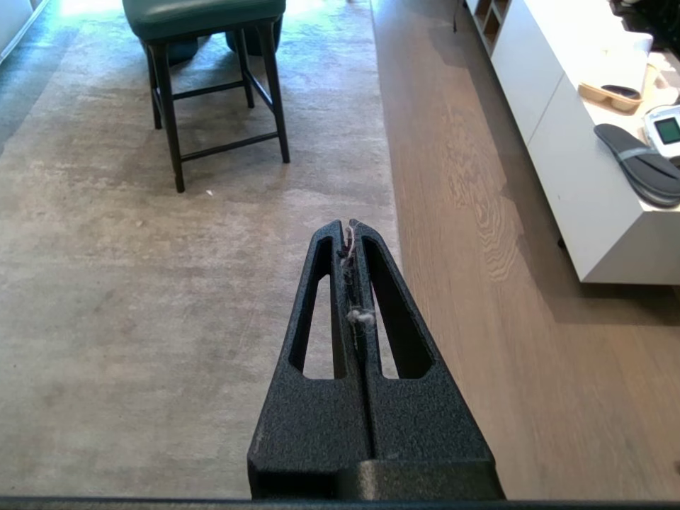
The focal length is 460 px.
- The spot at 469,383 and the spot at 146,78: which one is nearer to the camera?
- the spot at 469,383
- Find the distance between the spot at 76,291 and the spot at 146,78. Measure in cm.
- 109 cm
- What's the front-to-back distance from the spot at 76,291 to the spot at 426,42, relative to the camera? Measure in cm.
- 106 cm
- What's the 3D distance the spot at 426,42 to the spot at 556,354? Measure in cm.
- 170 cm
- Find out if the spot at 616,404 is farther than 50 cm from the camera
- yes
